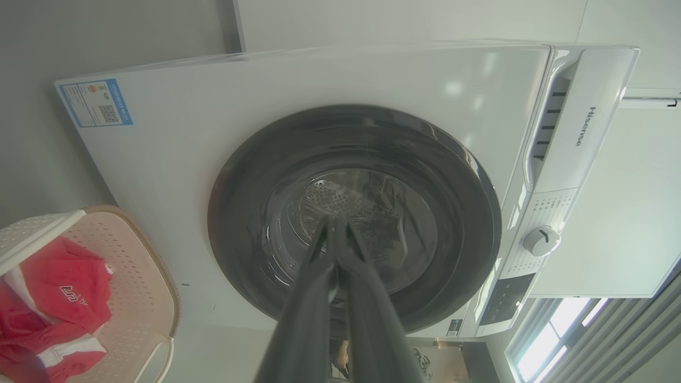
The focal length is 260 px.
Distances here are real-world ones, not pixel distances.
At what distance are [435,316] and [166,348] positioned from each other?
485 mm

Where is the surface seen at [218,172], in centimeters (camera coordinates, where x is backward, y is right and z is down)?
(-40.8, -19.5, -5.0)

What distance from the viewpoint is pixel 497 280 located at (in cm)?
50.4

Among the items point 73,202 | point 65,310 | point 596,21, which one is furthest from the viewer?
point 596,21

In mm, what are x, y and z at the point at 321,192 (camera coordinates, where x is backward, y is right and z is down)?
(-436, -34, -19)

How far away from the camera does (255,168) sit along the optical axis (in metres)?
0.371

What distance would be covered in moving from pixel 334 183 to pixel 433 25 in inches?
20.22

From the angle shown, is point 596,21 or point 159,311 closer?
point 159,311

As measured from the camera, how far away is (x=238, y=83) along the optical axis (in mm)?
338

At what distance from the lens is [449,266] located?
43.4 cm

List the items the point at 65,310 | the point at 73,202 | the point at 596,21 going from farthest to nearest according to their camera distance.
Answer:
1. the point at 596,21
2. the point at 73,202
3. the point at 65,310

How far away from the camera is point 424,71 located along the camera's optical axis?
1.024ft

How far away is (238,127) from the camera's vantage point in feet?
1.204

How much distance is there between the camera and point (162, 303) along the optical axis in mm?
471

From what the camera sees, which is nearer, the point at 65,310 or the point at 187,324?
the point at 65,310

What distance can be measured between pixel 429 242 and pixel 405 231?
0.045m

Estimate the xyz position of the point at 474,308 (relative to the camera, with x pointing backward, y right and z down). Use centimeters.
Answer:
(-53.3, 27.3, 21.5)

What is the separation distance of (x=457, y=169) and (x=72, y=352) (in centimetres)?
55.5

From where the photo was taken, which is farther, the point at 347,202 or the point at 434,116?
the point at 347,202

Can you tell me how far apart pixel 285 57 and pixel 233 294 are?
493mm

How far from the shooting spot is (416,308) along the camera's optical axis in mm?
484

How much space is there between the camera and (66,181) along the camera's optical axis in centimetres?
40.7

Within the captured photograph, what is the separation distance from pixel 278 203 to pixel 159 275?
9.84 inches
